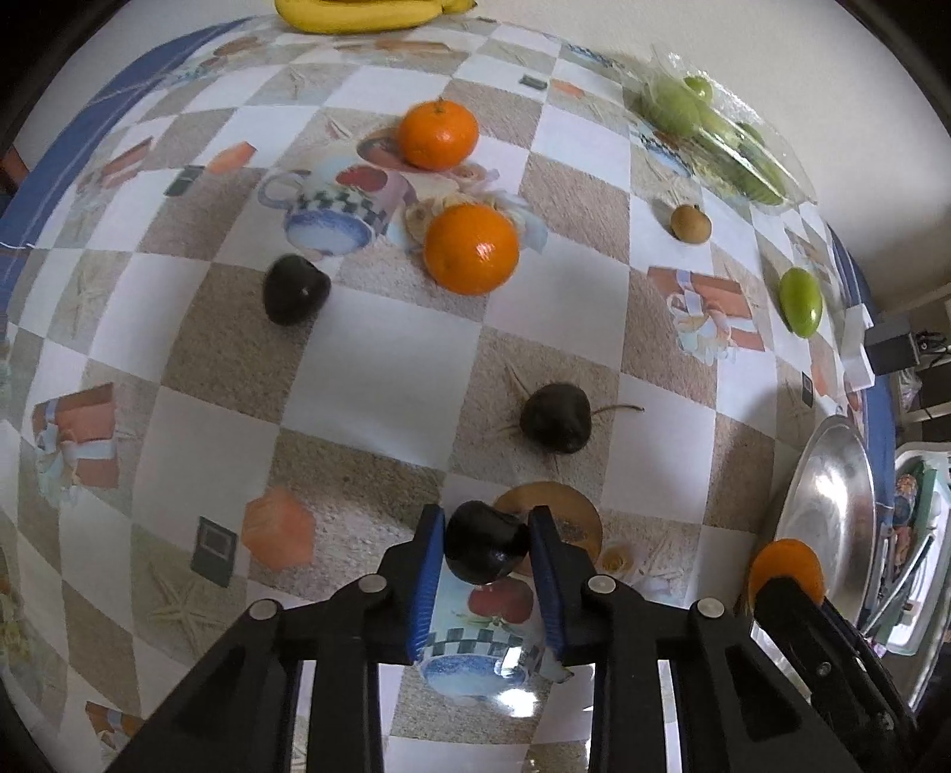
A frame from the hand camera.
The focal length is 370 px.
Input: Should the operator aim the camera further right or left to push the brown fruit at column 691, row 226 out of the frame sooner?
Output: Left
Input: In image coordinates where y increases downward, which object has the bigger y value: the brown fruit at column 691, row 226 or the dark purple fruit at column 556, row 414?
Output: The dark purple fruit
